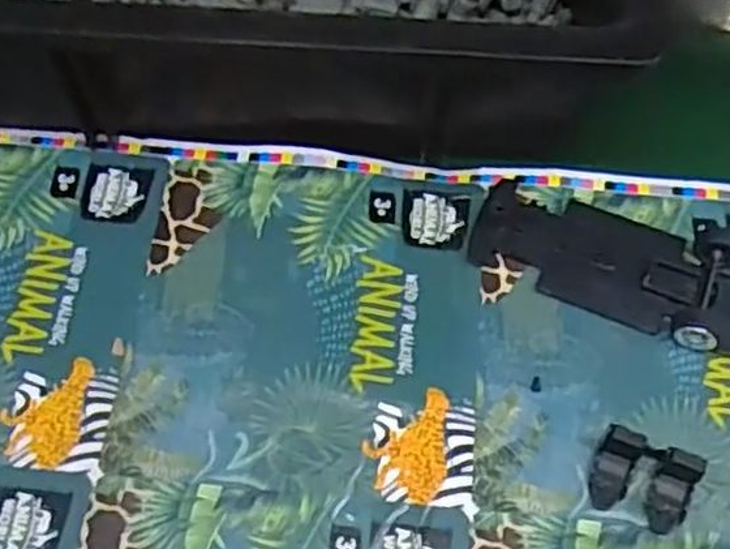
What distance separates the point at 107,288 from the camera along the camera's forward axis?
1.187 ft

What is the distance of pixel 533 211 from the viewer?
373 millimetres

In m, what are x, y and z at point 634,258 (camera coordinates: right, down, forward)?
(0.112, -0.007, 0.362)

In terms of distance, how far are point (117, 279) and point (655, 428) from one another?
0.732 ft

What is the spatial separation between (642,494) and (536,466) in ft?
0.13

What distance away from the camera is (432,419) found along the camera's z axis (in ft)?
1.10

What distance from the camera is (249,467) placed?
1.071ft

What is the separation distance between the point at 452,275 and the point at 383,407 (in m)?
0.07

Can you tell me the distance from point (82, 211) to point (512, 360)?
0.19 metres

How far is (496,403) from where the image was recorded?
1.110 ft

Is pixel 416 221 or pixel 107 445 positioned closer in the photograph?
pixel 107 445

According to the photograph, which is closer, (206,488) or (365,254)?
(206,488)

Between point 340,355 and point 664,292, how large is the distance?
0.14m

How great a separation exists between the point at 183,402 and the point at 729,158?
0.957 ft

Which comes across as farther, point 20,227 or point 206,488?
point 20,227

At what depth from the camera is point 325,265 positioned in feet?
1.20

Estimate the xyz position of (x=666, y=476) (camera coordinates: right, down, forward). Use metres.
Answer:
(0.112, 0.075, 0.321)

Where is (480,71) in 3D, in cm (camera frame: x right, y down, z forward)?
(5.1, -9.0, 38.8)

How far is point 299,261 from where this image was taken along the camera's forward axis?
36.7 cm

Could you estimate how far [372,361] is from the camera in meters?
0.35

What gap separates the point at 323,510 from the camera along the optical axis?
0.32m
